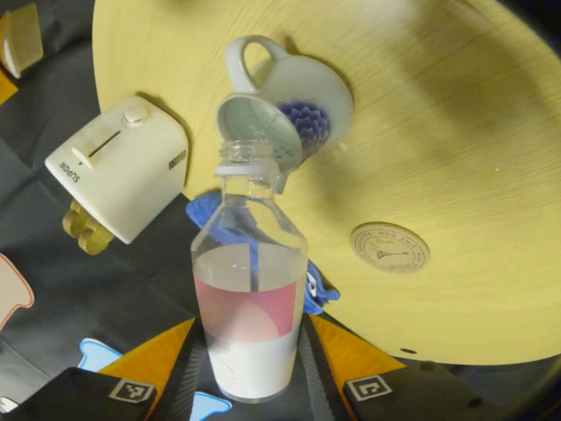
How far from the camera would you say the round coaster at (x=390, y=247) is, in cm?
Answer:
~29.5 cm
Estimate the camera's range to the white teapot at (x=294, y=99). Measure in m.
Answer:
~0.130 m
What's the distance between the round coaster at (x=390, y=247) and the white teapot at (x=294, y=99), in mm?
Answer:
~248 mm
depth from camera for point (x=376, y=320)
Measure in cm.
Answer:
~50.8 cm
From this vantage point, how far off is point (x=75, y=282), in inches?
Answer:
~12.4 in
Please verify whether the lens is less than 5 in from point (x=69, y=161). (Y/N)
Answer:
N
